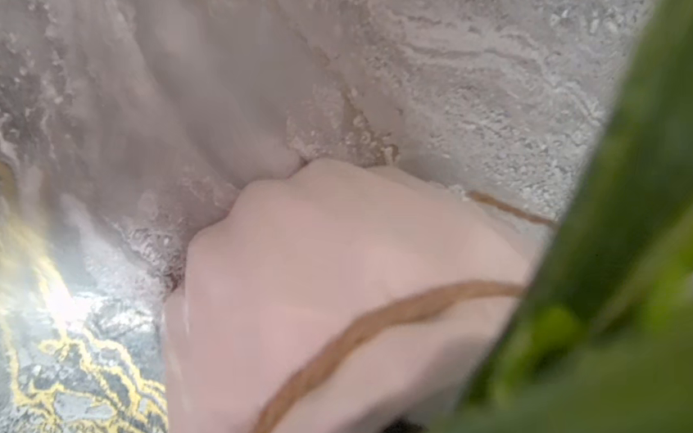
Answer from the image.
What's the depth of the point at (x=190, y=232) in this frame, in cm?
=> 14
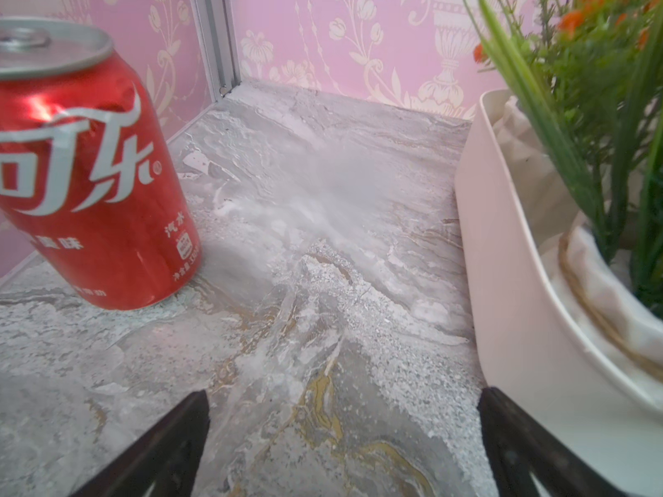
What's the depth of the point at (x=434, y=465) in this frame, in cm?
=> 13
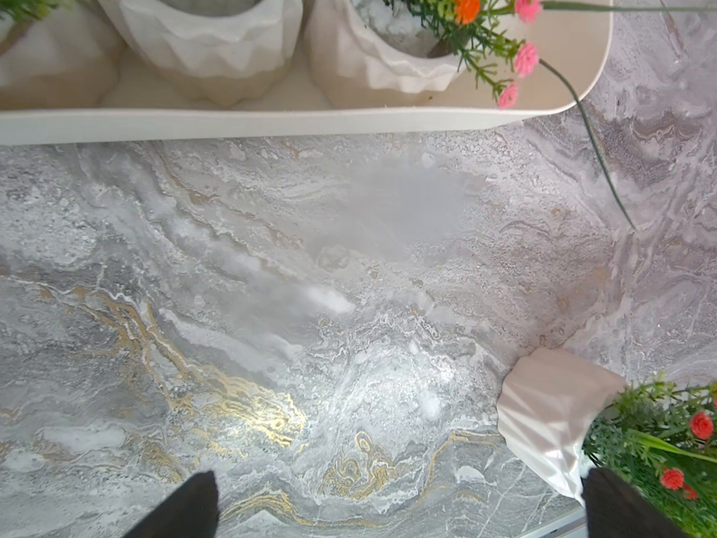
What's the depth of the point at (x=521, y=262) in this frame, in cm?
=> 29
